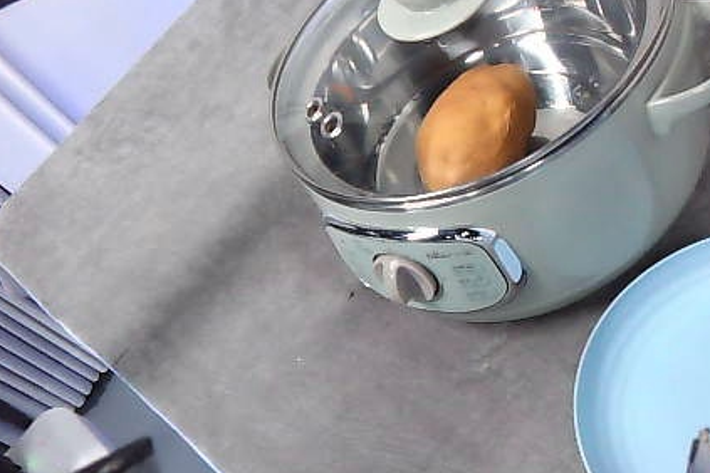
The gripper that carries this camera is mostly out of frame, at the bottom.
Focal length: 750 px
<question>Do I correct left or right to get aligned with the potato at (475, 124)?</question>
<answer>Right.</answer>
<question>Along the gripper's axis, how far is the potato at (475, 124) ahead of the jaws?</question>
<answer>13.2 inches.</answer>
